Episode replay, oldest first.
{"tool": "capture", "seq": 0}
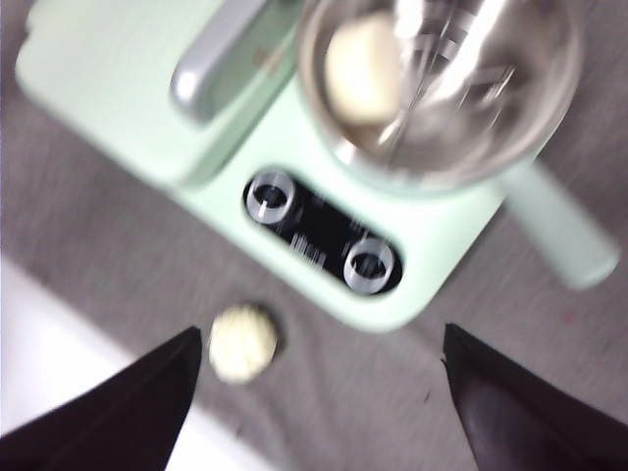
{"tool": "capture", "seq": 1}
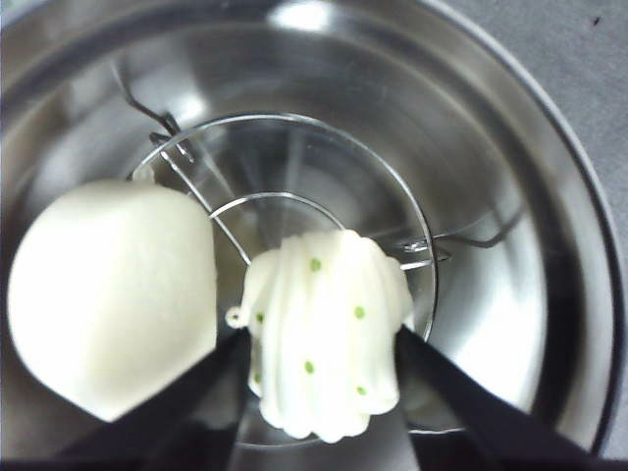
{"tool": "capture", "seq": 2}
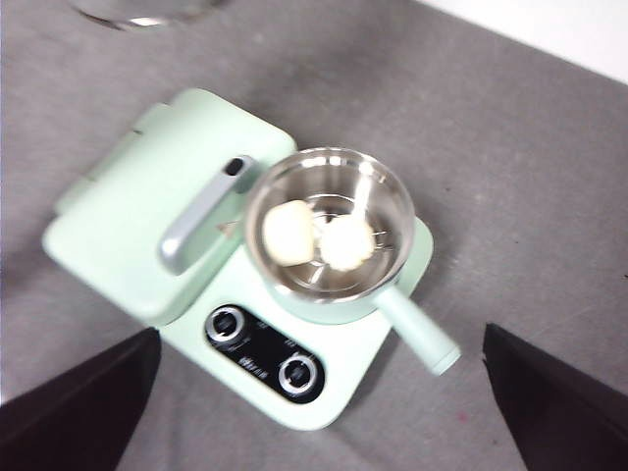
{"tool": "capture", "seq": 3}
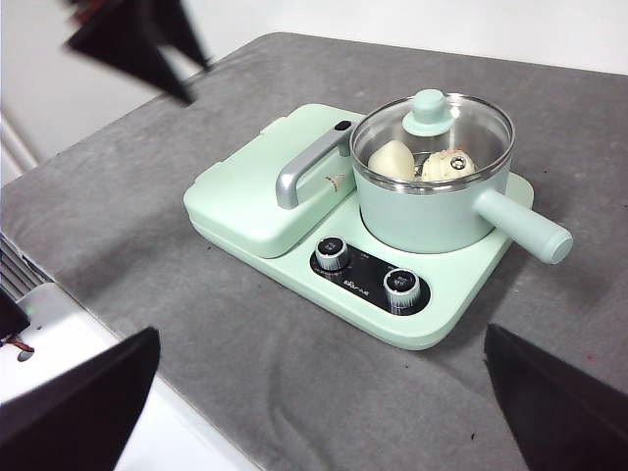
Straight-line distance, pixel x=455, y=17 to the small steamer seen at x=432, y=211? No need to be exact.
The distance is about 23in.

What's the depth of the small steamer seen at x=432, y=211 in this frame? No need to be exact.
16in, roughly.

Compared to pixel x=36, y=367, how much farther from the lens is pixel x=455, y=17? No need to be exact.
13in more distance.

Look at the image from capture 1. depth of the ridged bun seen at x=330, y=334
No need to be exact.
4in from the camera.

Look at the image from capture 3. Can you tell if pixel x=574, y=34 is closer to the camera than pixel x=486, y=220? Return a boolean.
false

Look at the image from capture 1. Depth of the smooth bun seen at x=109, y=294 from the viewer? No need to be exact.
I'd estimate 4in.

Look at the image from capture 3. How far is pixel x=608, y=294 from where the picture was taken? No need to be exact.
Somewhere near 17in.

